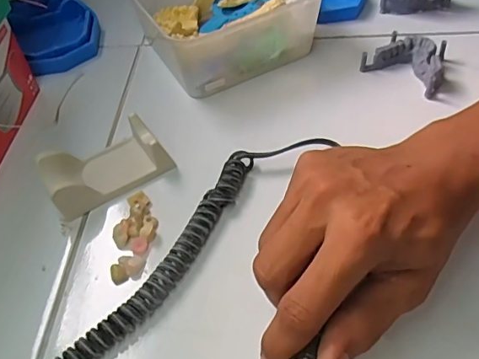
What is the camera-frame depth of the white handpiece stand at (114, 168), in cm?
35.9
